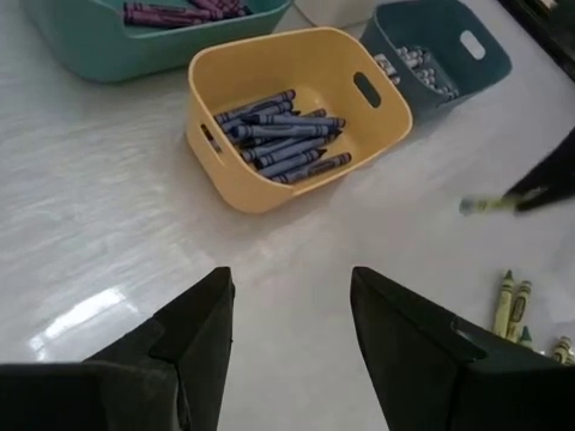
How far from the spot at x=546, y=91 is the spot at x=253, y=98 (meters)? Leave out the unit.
0.481
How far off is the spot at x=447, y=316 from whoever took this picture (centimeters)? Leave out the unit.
7.7
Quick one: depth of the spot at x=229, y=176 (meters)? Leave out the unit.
0.243
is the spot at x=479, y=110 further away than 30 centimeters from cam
Yes.
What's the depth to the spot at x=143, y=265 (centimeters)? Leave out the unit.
23.0
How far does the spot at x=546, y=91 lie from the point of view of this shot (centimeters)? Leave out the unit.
57.6
